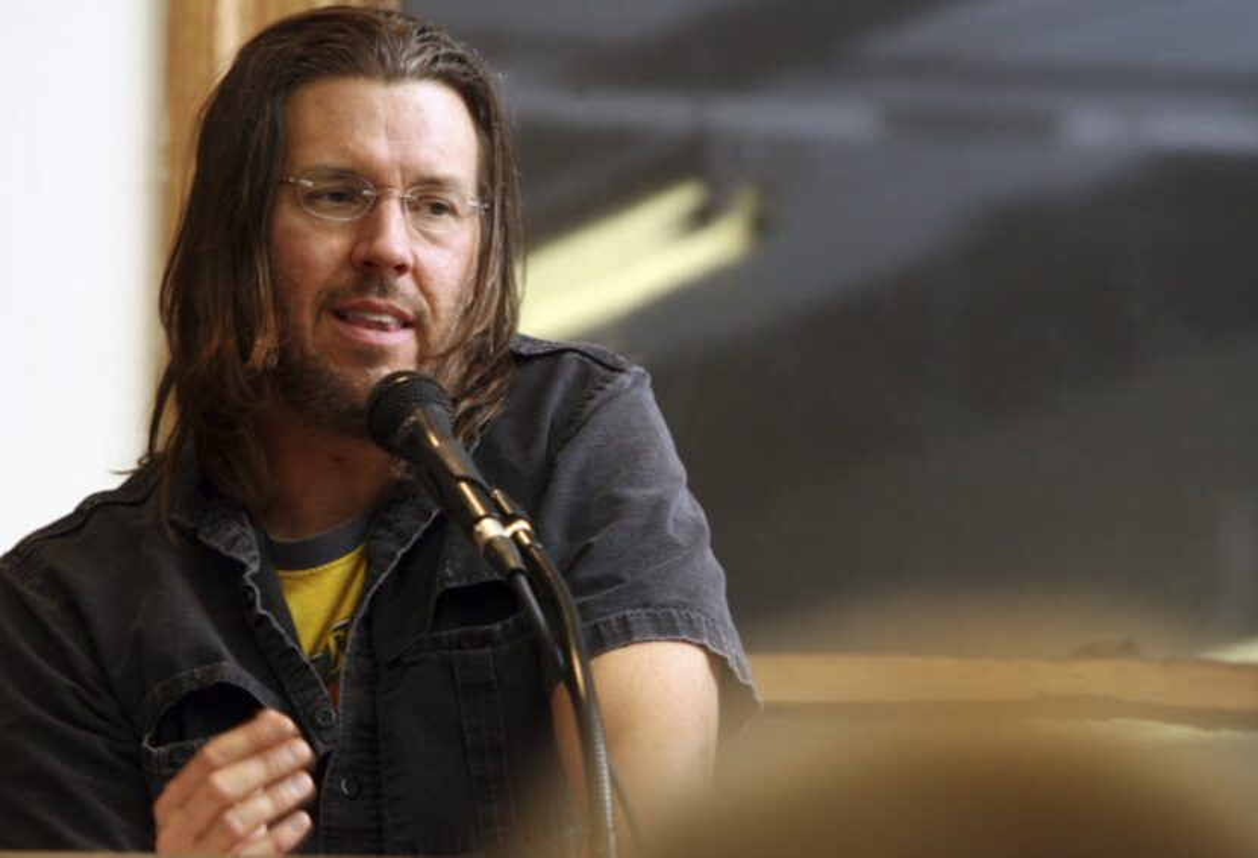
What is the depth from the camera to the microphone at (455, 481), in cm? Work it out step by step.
Edge pixels: (368, 404), (526, 568)
Actual size across the view ≈ 13.9 cm
Apparent size = sqrt((526 - 368)^2 + (568 - 404)^2) = 228 px
Focal length ≈ 11190 px
Depth = focal length * actual size / apparent size = 11190 * 13.9 / 228 = 682.2 cm
